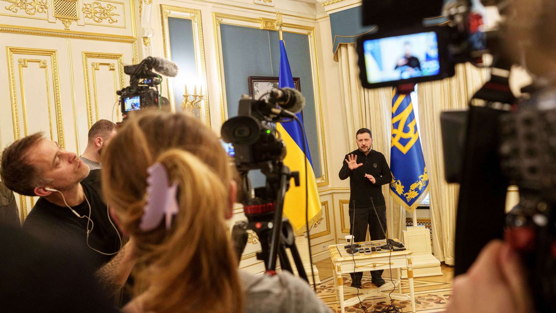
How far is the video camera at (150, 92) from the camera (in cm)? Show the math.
Edge pixels: (116, 92), (178, 70)
Actual size ≈ 27.4 cm
Size in pixels = √((178 - 116)² + (92 - 70)²) = 66 px
Focal length ≈ 430 px
Distance from the camera = focal length · actual size / size in pixels = 430 · 27.4 / 66 = 178.5 cm
